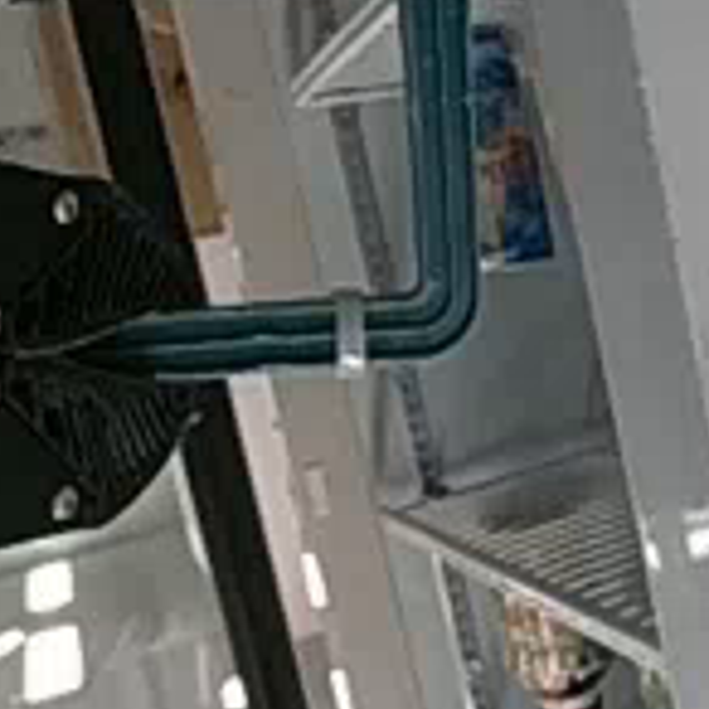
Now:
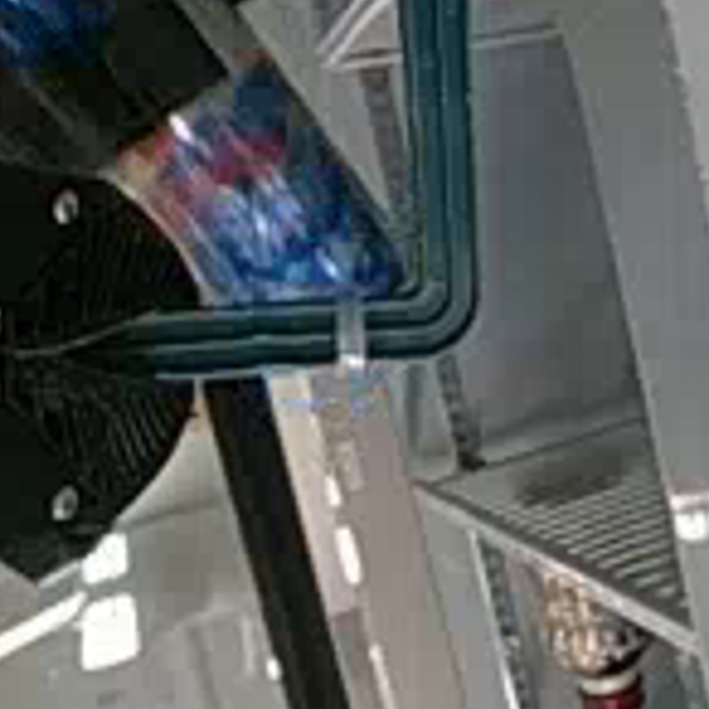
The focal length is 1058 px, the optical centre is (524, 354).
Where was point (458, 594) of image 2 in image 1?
[421, 618]
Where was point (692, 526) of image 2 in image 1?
[658, 547]
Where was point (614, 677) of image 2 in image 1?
[575, 698]
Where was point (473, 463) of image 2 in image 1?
[437, 491]
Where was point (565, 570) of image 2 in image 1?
[530, 593]
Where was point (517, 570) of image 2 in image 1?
[481, 594]
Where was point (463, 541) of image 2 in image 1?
[427, 566]
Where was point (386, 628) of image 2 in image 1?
[350, 649]
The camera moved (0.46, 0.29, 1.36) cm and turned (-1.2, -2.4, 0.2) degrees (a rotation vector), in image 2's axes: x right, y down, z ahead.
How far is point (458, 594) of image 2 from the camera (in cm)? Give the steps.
In image 1: (421, 618)
Lens distortion: small
With the camera's turn undone = (421, 618) rotated by (1.2, 2.4, -0.2) degrees = (467, 594)
Parallax in x = 467 - 458 = 9 px, too small to triangulate
Estimated depth ~ 73.8 cm
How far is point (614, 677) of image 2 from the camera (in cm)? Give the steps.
In image 1: (575, 698)
Lens distortion: small
With the camera's turn undone = (575, 698) rotated by (1.2, 2.4, -0.2) degrees = (620, 674)
Parallax in x = 620 - 614 = 6 px, too small to triangulate
Estimated depth ~ 60.6 cm
